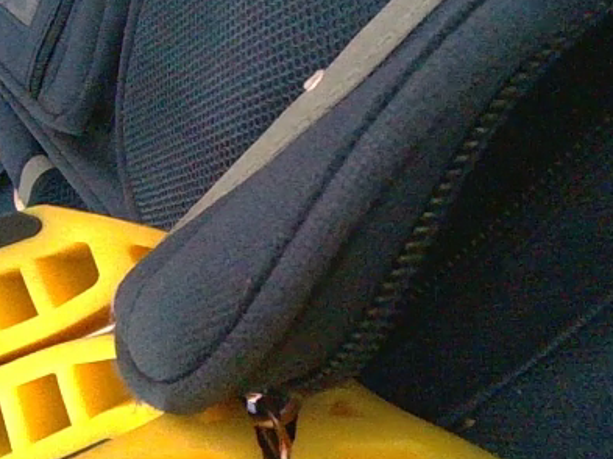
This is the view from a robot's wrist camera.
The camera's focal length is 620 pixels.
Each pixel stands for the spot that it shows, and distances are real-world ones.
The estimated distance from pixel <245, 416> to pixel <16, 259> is 0.06 meters.
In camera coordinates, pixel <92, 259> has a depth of 0.12 meters.
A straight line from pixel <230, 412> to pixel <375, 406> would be 0.02 meters long.
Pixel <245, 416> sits 0.08 meters from the camera.
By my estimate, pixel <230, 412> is 0.08 meters from the camera.
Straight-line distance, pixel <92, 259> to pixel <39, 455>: 0.04 meters.
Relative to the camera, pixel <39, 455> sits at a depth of 0.11 meters.
